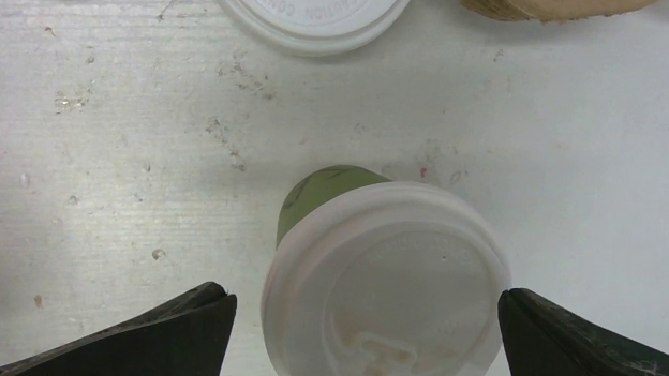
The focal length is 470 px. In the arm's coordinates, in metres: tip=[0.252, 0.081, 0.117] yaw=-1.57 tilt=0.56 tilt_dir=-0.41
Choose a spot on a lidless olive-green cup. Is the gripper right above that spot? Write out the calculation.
Lidless olive-green cup: pixel (337, 180)
Spot straight below the gripper: (363, 290)
Error right in the image ≈ 0.007 m (measured parallel to the ground, though from here the point appears left of the landing spot)
Error up in the image ≈ 0.014 m
Image right, in the arm's axes = (cos(yaw), sin(yaw)) = (cos(-1.57), sin(-1.57)) = (0.001, -1.000)
Image up, in the arm's axes = (-sin(yaw), cos(yaw)) = (1.000, 0.001)
Move = error right * image right + error up * image up = 0.007 * (0.001, -1.000) + 0.014 * (1.000, 0.001) = (0.014, -0.007) m
Goal = tip + move = (0.252, 0.081) + (0.014, -0.007) = (0.266, 0.074) m
Distance to move = sqrt(0.014^2 + (-0.007)^2) = 0.016 m
Lined up (within 0.02 m)? 0.016 < 0.02, so yes
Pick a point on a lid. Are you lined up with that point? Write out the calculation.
Lid: pixel (387, 280)
Spot straight below the gripper: (363, 290)
Error right in the image ≈ 0.006 m
Error up in the image ≈ 0.006 m
Image right, in the arm's axes = (cos(yaw), sin(yaw)) = (cos(-1.57), sin(-1.57)) = (0.001, -1.000)
Image up, in the arm's axes = (-sin(yaw), cos(yaw)) = (1.000, 0.001)
Move = error right * image right + error up * image up = 0.006 * (0.001, -1.000) + 0.006 * (1.000, 0.001) = (0.006, -0.006) m
Goal = tip + move = (0.252, 0.081) + (0.006, -0.006) = (0.258, 0.075) m
Distance to move = sqrt(0.006^2 + (-0.006)^2) = 0.008 m
Lined up (within 0.02 m)? 0.008 < 0.02, so yes
